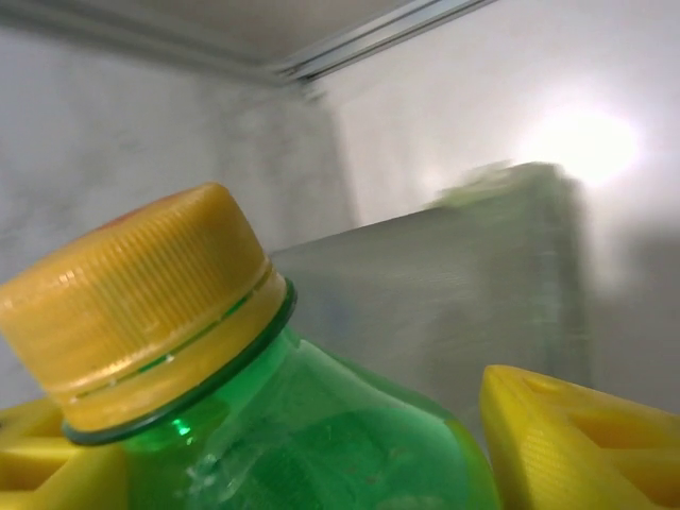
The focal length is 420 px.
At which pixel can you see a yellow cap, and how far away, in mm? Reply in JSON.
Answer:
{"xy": [143, 308], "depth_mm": 63}

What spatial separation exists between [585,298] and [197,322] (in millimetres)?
532

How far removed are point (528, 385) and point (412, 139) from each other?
52.7 centimetres

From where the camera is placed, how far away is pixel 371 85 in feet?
1.93

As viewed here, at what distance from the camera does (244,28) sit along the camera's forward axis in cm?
48.2

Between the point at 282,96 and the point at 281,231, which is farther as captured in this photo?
the point at 282,96

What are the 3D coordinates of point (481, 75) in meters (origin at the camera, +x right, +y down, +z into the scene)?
(0.177, -0.220, 0.512)

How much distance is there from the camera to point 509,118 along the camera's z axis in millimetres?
504

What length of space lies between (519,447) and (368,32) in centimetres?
57.0

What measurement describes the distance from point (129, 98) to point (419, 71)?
0.37 m

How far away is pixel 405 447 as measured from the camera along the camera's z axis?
0.07m

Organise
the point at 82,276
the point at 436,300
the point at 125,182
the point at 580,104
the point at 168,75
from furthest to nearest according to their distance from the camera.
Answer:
the point at 580,104 > the point at 168,75 > the point at 125,182 > the point at 436,300 > the point at 82,276

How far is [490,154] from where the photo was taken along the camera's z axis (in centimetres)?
52.2

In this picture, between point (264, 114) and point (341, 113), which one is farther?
point (341, 113)

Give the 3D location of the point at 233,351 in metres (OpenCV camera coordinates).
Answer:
(-0.017, 0.016, 0.068)

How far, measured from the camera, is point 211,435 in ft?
0.23

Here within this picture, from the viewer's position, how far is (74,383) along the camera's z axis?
0.06 metres

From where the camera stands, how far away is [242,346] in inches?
2.72
